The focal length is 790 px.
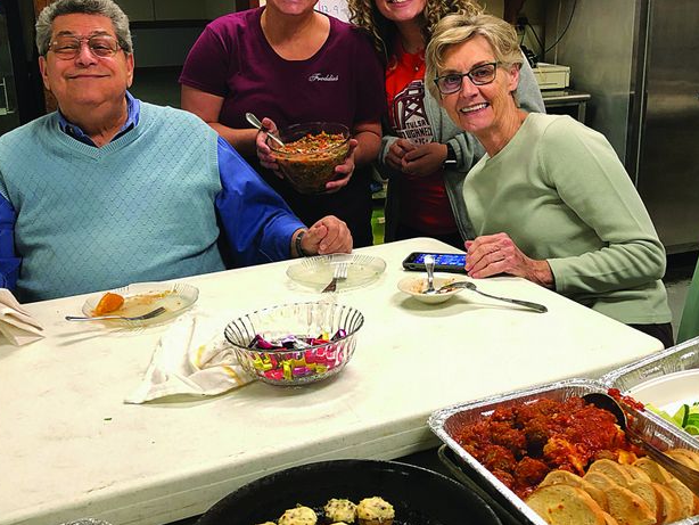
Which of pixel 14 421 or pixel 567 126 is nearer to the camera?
pixel 14 421

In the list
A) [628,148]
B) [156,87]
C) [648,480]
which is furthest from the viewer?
[156,87]

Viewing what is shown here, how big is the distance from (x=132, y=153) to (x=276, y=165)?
0.51 metres

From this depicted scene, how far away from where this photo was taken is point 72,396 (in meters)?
1.35

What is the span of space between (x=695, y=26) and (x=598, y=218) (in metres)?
2.89

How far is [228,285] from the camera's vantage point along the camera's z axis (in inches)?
74.1

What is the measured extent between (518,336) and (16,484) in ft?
2.90

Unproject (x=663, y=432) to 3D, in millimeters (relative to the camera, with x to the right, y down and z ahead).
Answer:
(461, 249, 1141)

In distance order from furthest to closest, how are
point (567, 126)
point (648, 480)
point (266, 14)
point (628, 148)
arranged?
point (628, 148) → point (266, 14) → point (567, 126) → point (648, 480)

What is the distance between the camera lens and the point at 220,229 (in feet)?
7.26

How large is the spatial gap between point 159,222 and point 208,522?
1150 mm

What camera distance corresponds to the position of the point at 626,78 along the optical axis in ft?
13.9

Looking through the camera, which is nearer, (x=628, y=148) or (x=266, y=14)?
(x=266, y=14)

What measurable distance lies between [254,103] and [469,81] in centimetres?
84

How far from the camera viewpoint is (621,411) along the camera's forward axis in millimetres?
1189

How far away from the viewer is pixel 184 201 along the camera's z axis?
6.78 feet

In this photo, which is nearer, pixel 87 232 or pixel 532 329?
pixel 532 329

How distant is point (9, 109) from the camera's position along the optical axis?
3.65 metres

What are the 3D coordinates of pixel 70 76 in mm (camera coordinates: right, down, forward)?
(-672, -448, 1950)

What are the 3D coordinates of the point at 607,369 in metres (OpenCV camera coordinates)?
(0.46, 0.19, 1.38)

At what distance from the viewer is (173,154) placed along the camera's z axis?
2084 millimetres

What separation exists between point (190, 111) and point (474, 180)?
1.01 metres

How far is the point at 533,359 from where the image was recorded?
4.62 ft
